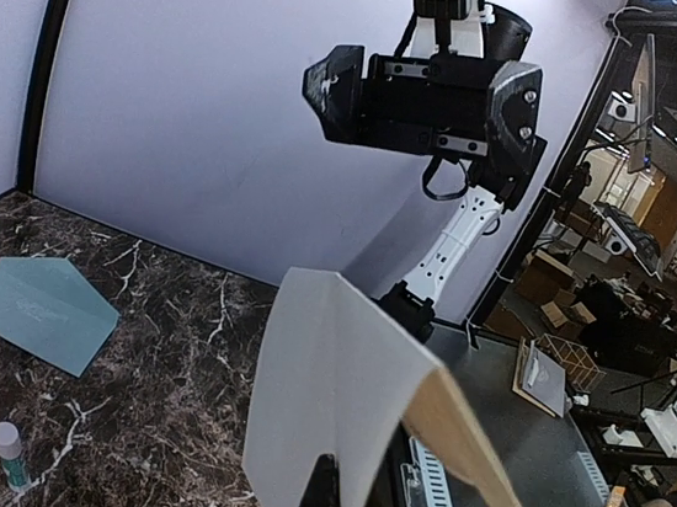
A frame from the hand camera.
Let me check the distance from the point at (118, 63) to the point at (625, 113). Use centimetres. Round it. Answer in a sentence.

The point at (625, 113) lies at a distance from the point at (118, 63) of about 96 centimeters.

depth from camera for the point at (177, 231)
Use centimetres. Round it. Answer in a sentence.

Measured from the camera, the point at (177, 231) is 78 centimeters away.

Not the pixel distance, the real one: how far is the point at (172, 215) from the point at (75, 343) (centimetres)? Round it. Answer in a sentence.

Taking depth into account, the point at (172, 215) and the point at (75, 343) are 37 centimeters apart.

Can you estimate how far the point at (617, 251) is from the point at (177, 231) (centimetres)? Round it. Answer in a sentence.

distance from the point at (177, 231) to the point at (617, 251) is roughly 94 centimeters

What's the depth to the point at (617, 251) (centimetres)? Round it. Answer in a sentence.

Seen from the camera, the point at (617, 251) lies at a depth of 80 centimeters.

